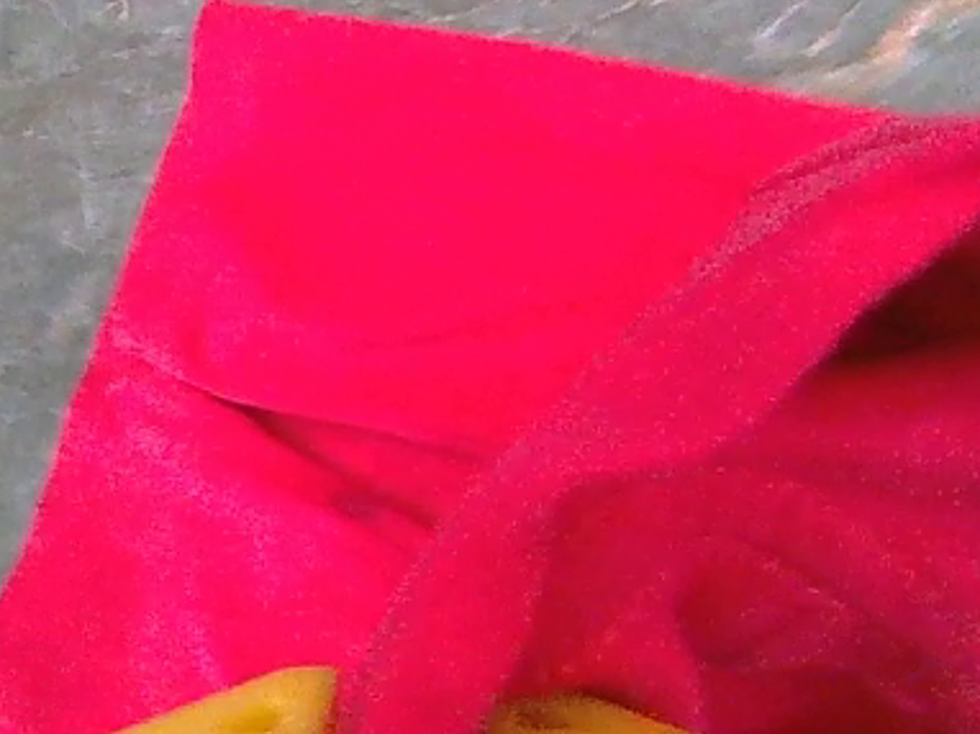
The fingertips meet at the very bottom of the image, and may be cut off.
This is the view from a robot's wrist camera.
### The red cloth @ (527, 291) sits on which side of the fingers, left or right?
Right

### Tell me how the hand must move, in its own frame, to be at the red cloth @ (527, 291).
Right: 3.2 centimeters, then down: 2.9 centimeters, then forward: 16.5 centimeters

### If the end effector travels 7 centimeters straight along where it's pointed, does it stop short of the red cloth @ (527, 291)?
Yep

